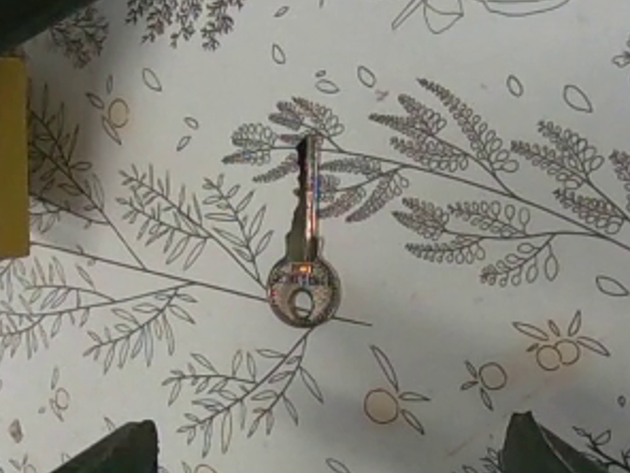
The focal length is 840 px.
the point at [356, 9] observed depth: 19 centimeters
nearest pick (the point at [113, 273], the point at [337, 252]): the point at [337, 252]
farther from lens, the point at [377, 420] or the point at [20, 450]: the point at [20, 450]
